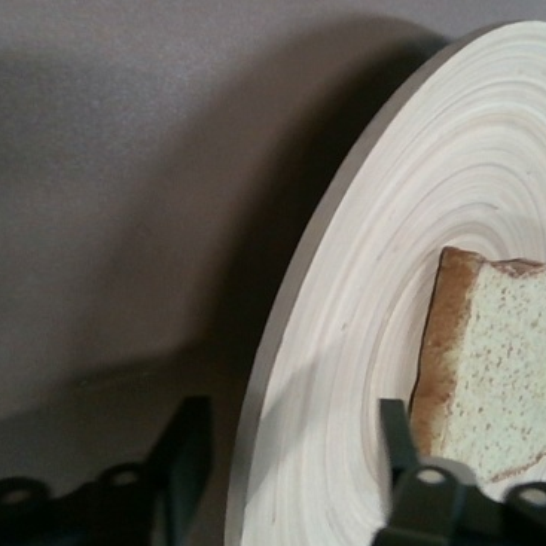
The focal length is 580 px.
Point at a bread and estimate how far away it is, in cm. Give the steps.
Position in the image: (518, 368)
Edges: (482, 478), (525, 261)
Apparent size = sqrt((525 - 482)^2 + (478 - 261)^2) = 221 px
True size: about 10.8 cm
Depth = focal length * true size / apparent size = 580 * 10.8 / 221 = 28.3 cm
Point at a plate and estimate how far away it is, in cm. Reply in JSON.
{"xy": [503, 167], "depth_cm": 26.6}
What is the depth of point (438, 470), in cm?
11.9
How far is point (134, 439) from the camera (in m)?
0.17
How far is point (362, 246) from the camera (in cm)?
18.8
